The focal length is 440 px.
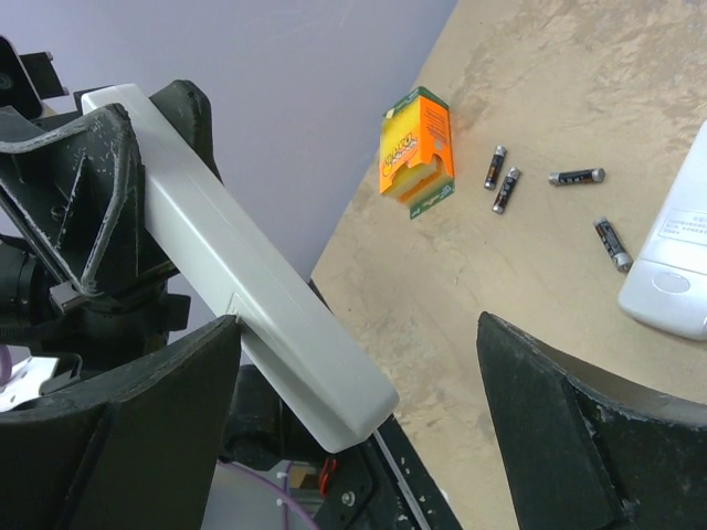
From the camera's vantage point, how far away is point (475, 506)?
0.32 metres

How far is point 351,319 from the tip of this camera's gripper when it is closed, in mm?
399

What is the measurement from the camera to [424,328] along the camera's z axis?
432 millimetres

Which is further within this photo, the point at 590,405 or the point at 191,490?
the point at 191,490

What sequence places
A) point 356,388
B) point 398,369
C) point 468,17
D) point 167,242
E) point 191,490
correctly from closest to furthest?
point 191,490 < point 356,388 < point 167,242 < point 398,369 < point 468,17

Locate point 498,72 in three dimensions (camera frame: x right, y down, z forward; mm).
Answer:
(147, -214, 464)

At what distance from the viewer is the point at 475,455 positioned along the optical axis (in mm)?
338

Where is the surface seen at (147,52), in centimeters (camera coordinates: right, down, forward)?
(-25.5, -26.1, 51.0)

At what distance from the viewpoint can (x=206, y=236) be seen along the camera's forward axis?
0.14m

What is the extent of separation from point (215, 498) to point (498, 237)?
60.9 centimetres

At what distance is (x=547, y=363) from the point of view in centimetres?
9.8

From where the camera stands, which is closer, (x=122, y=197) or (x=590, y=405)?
(x=590, y=405)

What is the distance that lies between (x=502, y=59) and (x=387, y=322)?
31.4cm

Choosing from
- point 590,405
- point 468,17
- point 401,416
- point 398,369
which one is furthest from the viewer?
point 468,17

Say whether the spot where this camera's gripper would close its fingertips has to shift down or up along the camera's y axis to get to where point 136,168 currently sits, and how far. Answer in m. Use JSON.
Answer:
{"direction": "up", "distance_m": 0.050}

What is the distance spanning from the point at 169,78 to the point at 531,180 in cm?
44.4

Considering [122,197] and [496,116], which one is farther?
[496,116]

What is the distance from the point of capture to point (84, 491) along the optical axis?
6.6 cm

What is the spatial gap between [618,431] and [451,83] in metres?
0.54

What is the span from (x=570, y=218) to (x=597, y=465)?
299mm

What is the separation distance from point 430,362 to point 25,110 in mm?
349

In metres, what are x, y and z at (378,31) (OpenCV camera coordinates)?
(0.022, -0.330, 0.592)

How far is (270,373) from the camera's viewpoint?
0.478 feet

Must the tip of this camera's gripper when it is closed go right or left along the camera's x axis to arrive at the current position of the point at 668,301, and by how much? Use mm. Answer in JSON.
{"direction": "right", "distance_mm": 177}

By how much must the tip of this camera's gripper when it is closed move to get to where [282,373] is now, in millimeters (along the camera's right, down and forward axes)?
(-24, 15, -9)

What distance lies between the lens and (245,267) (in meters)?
0.14

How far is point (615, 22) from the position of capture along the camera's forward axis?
359 millimetres
